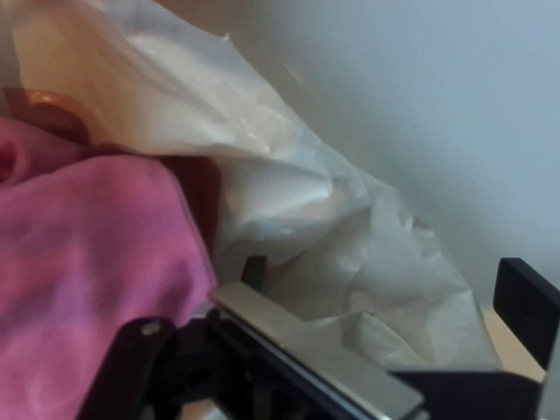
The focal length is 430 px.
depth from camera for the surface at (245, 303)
0.11 m
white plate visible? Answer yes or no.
no
